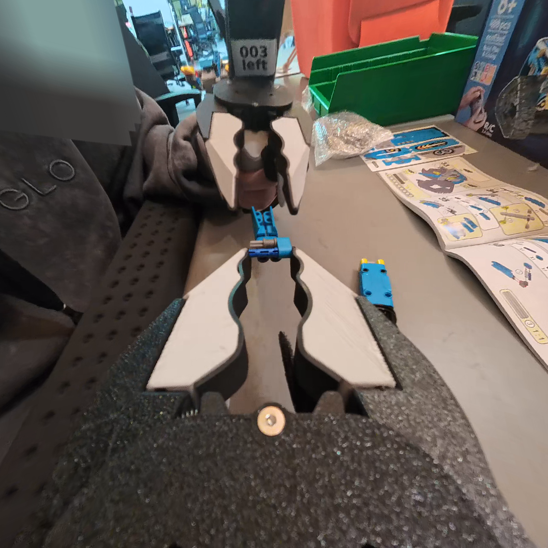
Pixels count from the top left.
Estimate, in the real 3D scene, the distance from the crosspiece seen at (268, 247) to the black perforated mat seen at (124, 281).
20.6 centimeters.
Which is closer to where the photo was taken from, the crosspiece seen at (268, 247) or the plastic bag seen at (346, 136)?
The crosspiece.
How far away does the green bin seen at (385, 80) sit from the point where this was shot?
41.4 centimeters.
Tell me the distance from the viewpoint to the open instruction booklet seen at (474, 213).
25.8 centimeters.
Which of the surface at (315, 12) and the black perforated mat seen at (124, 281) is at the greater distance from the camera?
The surface at (315, 12).
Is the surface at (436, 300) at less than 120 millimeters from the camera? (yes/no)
No.
